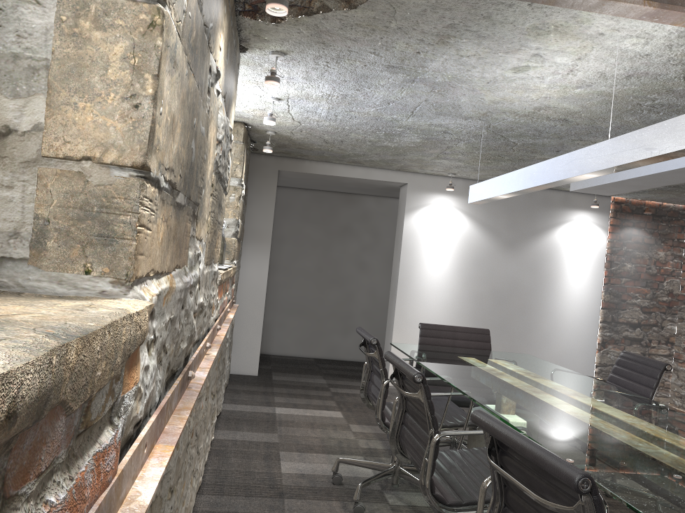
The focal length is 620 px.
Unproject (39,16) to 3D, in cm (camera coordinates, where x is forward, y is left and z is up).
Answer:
(97, 47, 37)

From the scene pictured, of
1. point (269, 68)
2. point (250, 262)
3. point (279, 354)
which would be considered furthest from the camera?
point (279, 354)

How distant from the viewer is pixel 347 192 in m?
7.48

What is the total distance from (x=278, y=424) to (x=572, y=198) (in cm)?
395

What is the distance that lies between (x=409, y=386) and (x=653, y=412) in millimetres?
985

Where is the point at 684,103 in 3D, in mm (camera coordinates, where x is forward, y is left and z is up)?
(3154, -1738, 776)

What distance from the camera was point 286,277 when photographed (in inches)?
292

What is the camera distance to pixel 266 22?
2618 mm

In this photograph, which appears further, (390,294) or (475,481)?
(390,294)

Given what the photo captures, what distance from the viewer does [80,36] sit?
38.5 inches

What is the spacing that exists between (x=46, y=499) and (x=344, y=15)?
7.35 feet

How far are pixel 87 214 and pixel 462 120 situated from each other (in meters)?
3.27

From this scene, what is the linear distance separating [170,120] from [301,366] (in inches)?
229

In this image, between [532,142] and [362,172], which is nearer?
[532,142]

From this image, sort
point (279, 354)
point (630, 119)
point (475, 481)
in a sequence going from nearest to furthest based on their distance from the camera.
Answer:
point (475, 481) < point (630, 119) < point (279, 354)

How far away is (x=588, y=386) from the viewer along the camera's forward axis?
292 centimetres

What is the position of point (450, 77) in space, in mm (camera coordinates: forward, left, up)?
(3102, -538, 896)

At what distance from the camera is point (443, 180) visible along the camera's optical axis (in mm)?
6258

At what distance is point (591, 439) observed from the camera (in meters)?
1.89

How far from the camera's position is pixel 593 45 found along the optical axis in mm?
2514

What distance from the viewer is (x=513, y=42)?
2.57 metres

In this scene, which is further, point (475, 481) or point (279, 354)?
point (279, 354)

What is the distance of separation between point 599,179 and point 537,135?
122 cm
